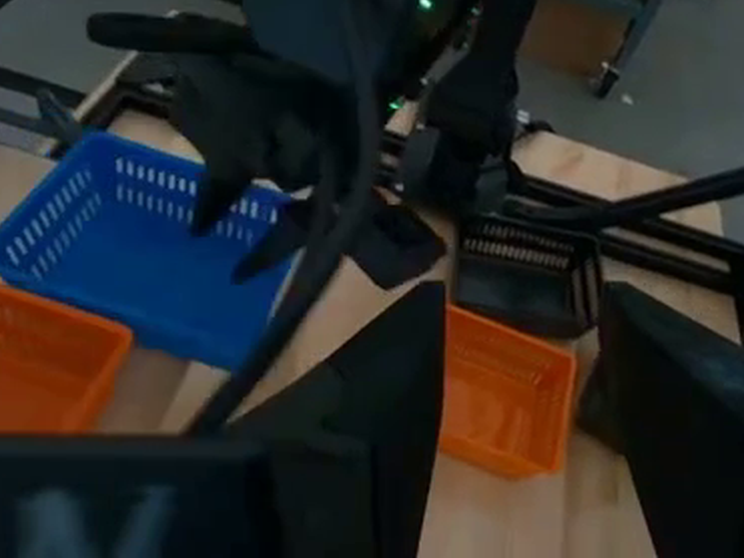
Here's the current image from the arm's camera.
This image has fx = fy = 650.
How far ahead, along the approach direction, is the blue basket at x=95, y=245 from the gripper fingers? 289 millimetres more.
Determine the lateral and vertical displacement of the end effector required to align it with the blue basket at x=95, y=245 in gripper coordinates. You'd move 257 millimetres to the left and 114 millimetres down.
